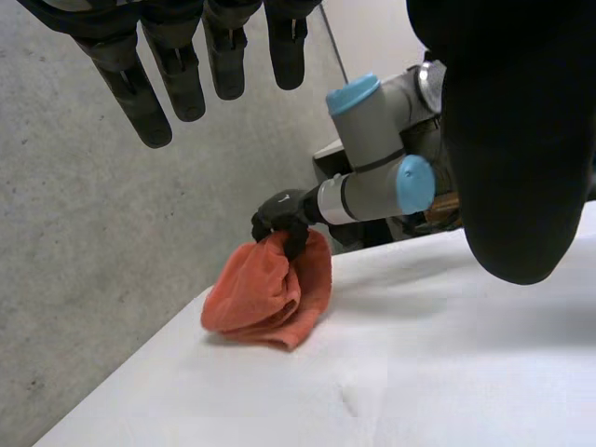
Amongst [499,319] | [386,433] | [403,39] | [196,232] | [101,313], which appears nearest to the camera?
[386,433]

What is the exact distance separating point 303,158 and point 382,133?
49.93 inches

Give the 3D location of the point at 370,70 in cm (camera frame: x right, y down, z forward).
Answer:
(46.3, -101.8, 236.8)

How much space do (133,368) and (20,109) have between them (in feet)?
1.684

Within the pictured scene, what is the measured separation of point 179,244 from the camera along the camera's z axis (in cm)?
91.0

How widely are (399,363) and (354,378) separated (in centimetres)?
5.3

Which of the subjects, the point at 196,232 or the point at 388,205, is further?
the point at 196,232

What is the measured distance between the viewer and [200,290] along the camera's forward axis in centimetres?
93.7

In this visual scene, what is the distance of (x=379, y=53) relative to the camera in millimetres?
2309

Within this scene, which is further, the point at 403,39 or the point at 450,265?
the point at 403,39

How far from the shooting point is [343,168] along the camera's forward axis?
75.17 inches

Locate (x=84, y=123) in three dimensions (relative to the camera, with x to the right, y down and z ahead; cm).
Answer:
(-44.8, -21.6, 75.6)

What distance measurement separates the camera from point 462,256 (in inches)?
22.71

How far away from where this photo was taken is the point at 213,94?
1179mm

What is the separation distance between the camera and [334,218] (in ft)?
1.638

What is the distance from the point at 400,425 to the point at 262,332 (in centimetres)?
28.1

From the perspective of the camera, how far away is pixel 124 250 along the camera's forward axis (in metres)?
0.773

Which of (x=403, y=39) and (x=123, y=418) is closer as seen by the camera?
(x=123, y=418)

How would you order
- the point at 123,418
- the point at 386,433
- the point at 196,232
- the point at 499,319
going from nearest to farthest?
1. the point at 386,433
2. the point at 499,319
3. the point at 123,418
4. the point at 196,232

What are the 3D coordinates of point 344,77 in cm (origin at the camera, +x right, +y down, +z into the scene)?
(30.9, -101.9, 249.3)

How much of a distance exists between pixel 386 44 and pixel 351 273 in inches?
81.30

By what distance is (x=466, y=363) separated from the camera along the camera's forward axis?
371 mm

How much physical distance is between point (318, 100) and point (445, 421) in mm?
1940
